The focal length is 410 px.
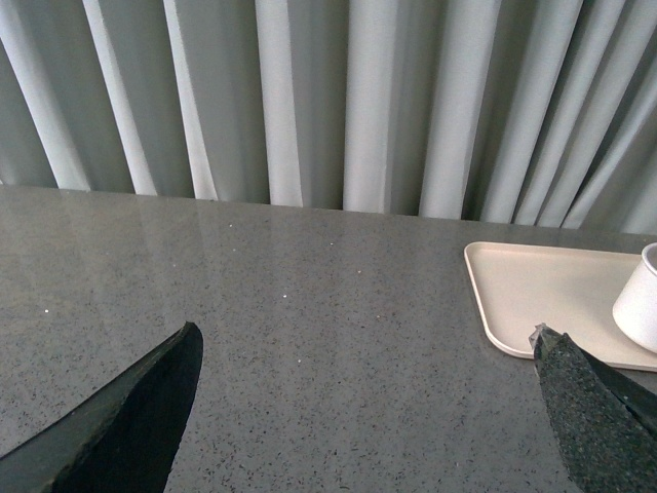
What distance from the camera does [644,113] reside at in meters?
0.549

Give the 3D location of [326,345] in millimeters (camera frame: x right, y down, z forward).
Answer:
(0, 96, 422)

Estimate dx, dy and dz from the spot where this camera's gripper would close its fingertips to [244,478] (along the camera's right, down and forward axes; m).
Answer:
(-0.070, 0.147, 0.201)

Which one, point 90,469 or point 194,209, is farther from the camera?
point 194,209

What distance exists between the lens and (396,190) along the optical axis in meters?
0.685

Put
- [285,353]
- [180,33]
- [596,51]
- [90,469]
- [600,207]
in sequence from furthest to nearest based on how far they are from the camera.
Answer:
[600,207] > [180,33] > [596,51] > [285,353] > [90,469]

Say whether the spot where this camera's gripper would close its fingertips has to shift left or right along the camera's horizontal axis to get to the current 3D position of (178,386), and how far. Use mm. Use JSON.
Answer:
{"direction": "left", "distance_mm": 40}

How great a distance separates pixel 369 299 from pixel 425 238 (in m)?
0.180

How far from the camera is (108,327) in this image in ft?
1.450

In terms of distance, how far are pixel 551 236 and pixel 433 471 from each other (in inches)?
18.10

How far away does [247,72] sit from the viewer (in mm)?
621

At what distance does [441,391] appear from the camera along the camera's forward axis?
0.375 m

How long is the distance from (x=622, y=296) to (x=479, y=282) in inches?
6.00

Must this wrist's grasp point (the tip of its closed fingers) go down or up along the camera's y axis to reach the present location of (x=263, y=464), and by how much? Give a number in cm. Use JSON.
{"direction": "down", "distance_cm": 14.1}

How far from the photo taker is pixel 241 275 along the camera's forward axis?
1.733 feet

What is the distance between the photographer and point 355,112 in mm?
605

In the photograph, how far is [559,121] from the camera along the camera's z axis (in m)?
0.557

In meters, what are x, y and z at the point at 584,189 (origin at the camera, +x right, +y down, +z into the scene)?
(0.396, -0.097, 0.626)

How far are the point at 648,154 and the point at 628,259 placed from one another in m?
0.171

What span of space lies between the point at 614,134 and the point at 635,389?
649 millimetres

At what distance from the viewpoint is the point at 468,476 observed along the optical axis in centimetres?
30.9

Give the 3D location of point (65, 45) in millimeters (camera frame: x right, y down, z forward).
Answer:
(-407, -321, 630)

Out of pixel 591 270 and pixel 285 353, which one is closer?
pixel 285 353

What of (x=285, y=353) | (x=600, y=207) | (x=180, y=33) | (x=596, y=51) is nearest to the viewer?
(x=285, y=353)

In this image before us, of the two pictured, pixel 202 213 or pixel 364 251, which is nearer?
pixel 364 251

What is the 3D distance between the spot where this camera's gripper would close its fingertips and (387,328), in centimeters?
35.5

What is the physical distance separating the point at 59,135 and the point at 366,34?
0.536 m
